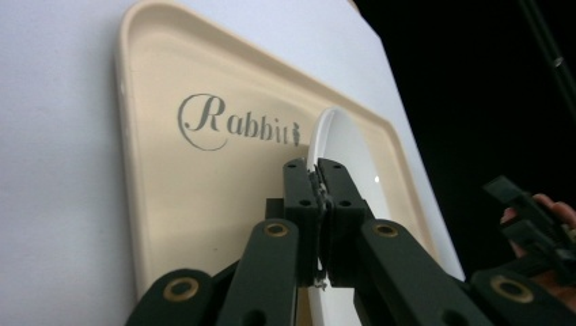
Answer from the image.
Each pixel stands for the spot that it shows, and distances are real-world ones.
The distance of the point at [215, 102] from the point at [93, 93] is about 5.9 cm.
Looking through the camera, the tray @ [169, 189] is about 12.0 cm away.
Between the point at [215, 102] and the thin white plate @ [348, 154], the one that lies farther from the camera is the thin white plate @ [348, 154].
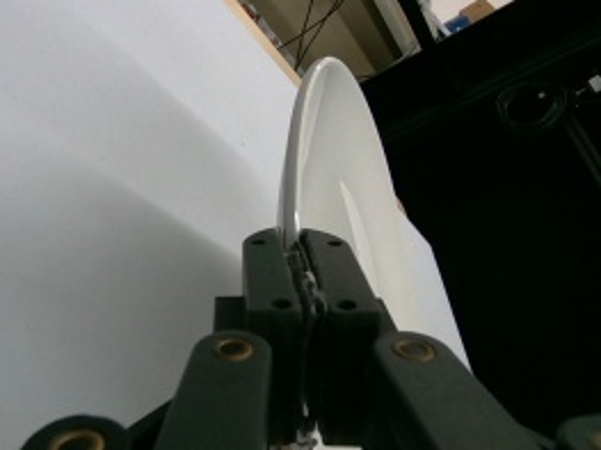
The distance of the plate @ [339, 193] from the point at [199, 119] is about 11.1 cm.
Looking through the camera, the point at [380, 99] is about 151.2 cm away.
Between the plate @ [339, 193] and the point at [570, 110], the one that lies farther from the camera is the point at [570, 110].
